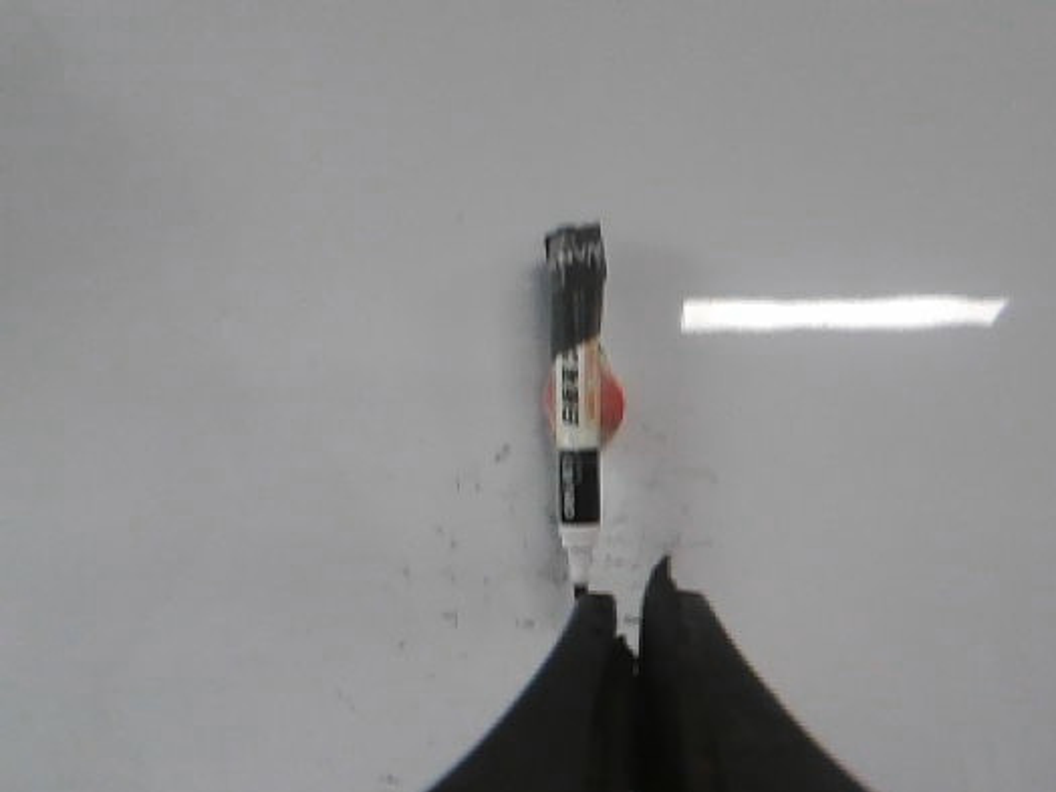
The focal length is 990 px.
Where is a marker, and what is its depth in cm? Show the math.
Position in the image: (575, 250)
Endpoints: (574, 227), (589, 571)
Size in pixels = sqrt((589 - 574)^2 + (571 - 227)^2) = 344 px
Physical size ≈ 12.0 cm
Depth = focal length * physical size / size in pixels = 990 * 12.0 / 344 = 34.5 cm
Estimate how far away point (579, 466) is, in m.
0.343
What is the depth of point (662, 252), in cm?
36.3
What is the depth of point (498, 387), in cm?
36.7
